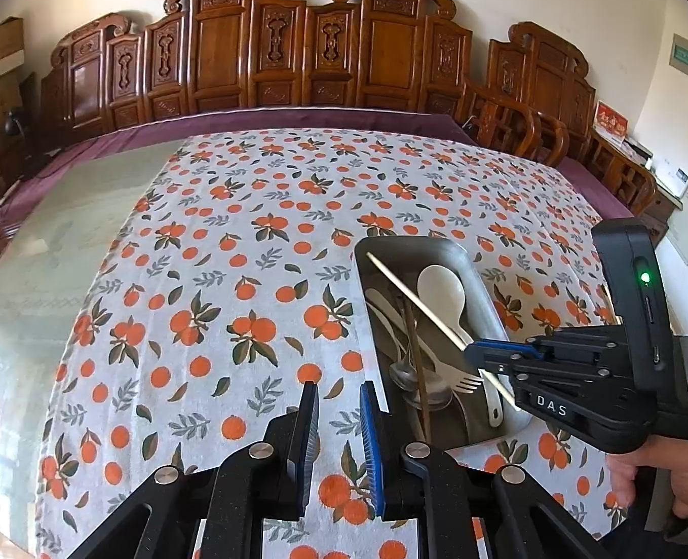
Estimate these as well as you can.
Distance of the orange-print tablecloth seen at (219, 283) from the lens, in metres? 0.32 metres
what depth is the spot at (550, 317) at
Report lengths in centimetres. 33 centimetres
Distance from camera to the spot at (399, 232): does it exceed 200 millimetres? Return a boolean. True
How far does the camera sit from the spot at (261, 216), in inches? 16 inches
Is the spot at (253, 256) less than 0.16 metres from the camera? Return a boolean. False
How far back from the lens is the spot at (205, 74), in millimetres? 1012 millimetres
